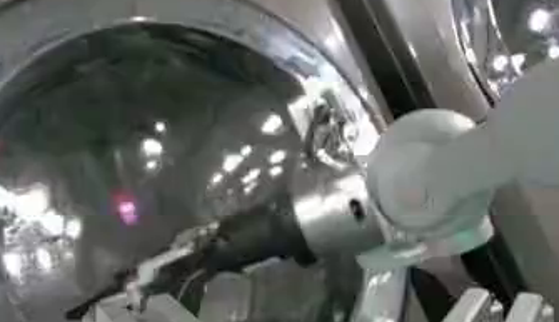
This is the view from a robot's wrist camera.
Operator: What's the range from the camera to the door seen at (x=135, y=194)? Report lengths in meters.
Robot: About 0.600 m.
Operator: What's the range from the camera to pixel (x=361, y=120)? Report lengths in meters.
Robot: About 0.689 m.
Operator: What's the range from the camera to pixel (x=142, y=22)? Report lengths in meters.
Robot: About 0.594 m.
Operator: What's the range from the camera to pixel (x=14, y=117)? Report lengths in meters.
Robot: About 0.537 m.
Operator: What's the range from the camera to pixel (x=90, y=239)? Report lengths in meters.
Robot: About 0.567 m.
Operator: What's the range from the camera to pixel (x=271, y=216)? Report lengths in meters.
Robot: About 0.420 m.
